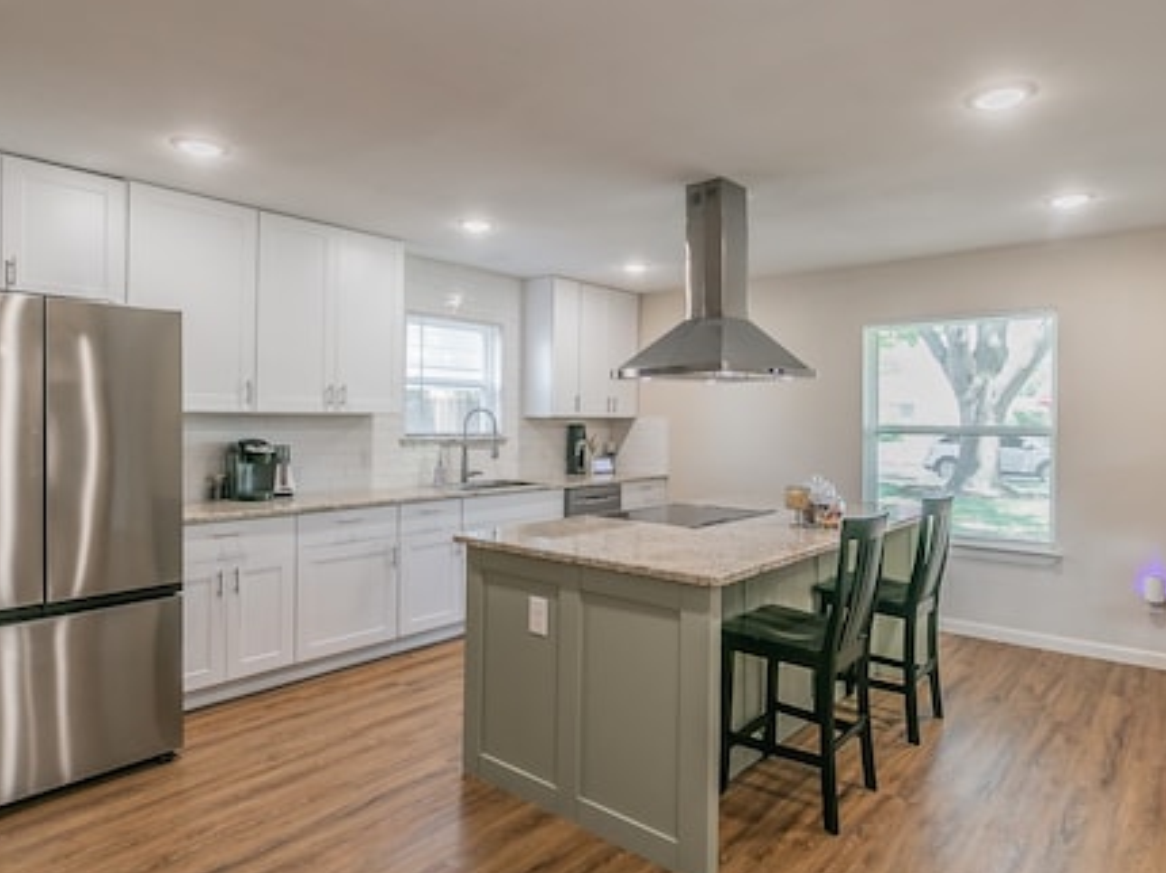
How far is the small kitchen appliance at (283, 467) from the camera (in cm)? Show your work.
Opposite edges: (283, 443), (283, 497)
Real size ≈ 29.6 cm
Size in pixels = 497 - 443 = 54 px
Focal length ≈ 810 px
Depth = focal length * real size / size in pixels = 810 * 29.6 / 54 = 444.0 cm
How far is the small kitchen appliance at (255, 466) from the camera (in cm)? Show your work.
Opposite edges: (251, 438), (251, 501)
Real size ≈ 33.2 cm
Size in pixels = 501 - 438 = 63 px
Depth = focal length * real size / size in pixels = 810 * 33.2 / 63 = 426.9 cm
